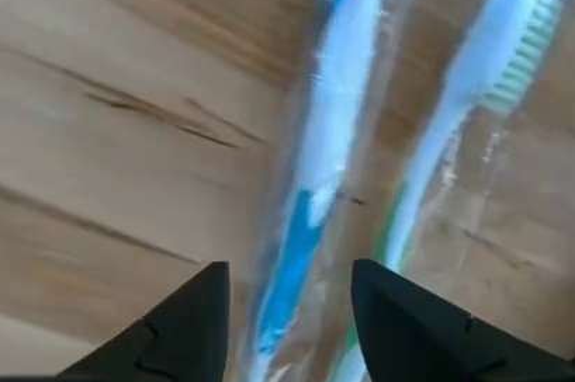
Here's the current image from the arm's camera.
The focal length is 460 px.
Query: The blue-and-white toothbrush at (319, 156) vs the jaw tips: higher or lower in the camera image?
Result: higher
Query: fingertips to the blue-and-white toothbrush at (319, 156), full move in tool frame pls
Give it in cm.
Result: 0.5 centimetres to the right, then 2.7 centimetres up, then 0.9 centimetres forward
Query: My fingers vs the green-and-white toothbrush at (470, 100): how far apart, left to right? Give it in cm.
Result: 3.9 centimetres to the right
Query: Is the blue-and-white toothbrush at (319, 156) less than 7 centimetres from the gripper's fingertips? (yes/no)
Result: yes
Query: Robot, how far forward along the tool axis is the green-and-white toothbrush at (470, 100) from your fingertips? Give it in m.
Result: 0.011 metres
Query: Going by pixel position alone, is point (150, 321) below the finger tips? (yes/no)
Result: yes
